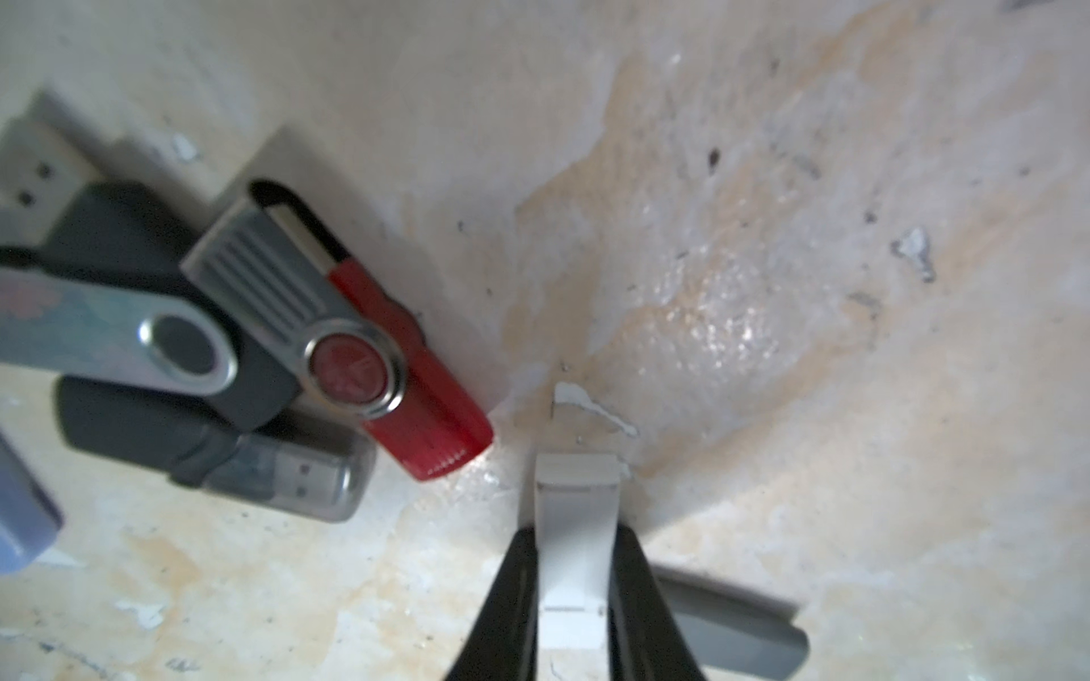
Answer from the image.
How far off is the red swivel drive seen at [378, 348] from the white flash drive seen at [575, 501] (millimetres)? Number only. 48
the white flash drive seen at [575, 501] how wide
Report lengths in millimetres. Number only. 17
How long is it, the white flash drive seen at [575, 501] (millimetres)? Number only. 46
